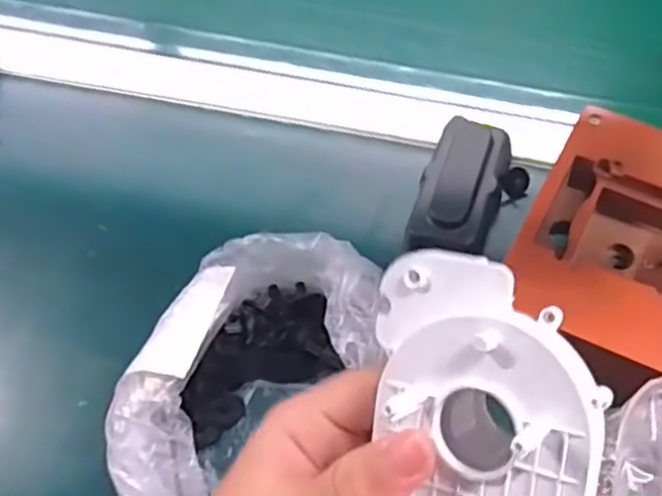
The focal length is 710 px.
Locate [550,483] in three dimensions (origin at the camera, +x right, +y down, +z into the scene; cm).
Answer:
(5.8, 6.2, 17.5)

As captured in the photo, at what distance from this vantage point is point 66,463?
0.420 meters

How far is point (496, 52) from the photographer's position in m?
1.753

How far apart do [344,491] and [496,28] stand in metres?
1.700

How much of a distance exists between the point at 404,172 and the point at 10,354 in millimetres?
262

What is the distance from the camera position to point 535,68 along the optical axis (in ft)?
5.786

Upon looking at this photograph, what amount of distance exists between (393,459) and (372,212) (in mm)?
288

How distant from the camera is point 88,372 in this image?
0.445 m

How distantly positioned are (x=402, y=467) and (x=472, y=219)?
10.85 inches

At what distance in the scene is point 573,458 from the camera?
0.171 m

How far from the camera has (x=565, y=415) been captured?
0.567 ft

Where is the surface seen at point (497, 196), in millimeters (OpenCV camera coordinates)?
(111, -34, 458)

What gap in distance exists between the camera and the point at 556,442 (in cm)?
17.3

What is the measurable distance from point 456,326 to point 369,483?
5.0 centimetres

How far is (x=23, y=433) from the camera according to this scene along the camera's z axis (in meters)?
0.432

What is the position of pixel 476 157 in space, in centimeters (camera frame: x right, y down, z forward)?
(9.7, -6.0, 46.1)

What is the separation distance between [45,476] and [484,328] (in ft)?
1.063

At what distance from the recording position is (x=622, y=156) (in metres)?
0.393
